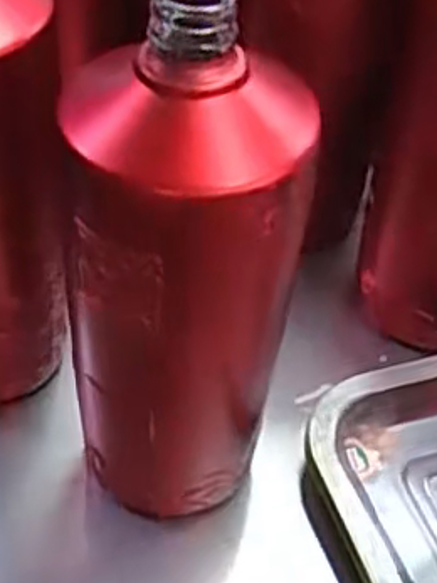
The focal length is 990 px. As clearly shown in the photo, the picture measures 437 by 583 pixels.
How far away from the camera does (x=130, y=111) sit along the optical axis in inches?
11.71

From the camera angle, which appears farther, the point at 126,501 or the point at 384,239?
the point at 384,239

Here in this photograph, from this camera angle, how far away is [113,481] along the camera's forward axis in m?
0.404

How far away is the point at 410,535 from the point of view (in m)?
0.432

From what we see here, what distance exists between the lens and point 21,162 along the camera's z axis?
344mm

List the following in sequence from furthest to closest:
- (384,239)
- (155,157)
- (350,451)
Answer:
(384,239) → (350,451) → (155,157)

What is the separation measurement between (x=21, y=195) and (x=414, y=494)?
0.212 meters

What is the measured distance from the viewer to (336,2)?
449 mm

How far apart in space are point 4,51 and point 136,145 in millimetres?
76

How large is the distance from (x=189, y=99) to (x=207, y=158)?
0.019m

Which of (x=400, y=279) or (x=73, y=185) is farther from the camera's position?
(x=400, y=279)

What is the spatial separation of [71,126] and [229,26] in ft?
0.190

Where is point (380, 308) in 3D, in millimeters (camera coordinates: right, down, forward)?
(79, 9, 490)

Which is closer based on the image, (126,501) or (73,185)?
(73,185)

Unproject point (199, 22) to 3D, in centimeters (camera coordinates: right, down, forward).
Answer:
(-0.6, -7.6, 28.6)

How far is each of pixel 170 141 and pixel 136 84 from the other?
0.092 feet

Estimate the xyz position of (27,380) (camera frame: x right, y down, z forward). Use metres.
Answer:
(-0.085, 0.040, 0.434)

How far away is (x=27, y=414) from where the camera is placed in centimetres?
45.4

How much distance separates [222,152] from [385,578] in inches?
7.42

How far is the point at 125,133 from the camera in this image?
0.963ft

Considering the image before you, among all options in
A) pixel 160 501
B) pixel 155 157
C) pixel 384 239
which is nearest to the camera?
pixel 155 157

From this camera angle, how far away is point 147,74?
297 mm

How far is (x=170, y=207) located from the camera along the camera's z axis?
28.9 centimetres
